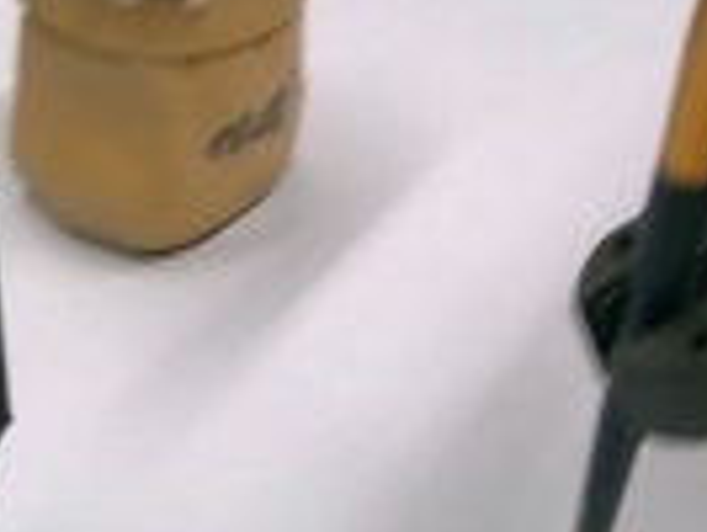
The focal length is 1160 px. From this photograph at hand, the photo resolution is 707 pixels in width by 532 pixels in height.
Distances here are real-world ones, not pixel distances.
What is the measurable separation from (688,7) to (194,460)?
30.3 centimetres

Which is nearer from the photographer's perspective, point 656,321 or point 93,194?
point 656,321

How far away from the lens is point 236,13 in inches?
11.03

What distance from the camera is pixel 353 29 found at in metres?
0.42

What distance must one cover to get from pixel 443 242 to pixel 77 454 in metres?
0.12

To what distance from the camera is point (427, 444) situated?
10.71 inches

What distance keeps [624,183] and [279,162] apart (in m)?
0.11

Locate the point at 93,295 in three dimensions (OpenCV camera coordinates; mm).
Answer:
(-68, 7, 300)

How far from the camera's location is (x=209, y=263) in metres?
0.32

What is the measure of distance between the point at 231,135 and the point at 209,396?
0.07 metres

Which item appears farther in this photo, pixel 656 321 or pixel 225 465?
pixel 225 465

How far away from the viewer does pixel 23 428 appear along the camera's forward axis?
0.865 ft

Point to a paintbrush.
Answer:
(683, 146)

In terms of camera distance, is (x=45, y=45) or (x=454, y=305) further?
(x=454, y=305)

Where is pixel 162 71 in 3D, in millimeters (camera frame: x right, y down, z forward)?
(-47, -47, 279)

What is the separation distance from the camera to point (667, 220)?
14.6cm

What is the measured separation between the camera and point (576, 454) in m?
0.28

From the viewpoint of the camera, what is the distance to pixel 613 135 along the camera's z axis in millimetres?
384
